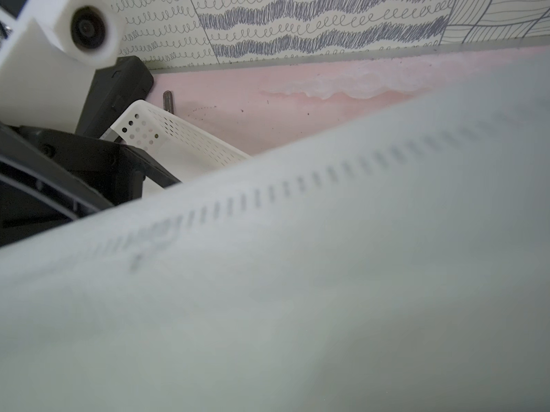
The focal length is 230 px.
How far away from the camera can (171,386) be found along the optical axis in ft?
0.212

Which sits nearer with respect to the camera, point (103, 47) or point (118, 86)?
point (103, 47)

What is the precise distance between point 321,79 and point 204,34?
0.868 feet

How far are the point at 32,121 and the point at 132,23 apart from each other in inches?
20.11

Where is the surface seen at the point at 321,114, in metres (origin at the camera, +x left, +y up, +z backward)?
(-0.071, 0.134, -0.366)

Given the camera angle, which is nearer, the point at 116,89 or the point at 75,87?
the point at 75,87

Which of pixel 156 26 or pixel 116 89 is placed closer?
pixel 116 89

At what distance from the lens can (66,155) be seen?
124mm

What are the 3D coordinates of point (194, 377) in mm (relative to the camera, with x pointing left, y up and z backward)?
(25, -48, -69)

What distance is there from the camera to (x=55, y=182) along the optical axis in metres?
0.077

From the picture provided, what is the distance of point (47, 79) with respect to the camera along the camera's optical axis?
0.375ft

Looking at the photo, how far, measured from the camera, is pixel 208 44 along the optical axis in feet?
1.554

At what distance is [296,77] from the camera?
0.411m

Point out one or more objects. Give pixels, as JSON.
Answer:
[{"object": "bag", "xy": [322, 285]}]

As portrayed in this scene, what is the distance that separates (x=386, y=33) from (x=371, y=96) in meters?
0.116

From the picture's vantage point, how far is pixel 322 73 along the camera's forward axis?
15.72 inches

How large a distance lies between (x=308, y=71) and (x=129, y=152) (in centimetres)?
35.3

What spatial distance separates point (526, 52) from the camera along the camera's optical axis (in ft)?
1.078
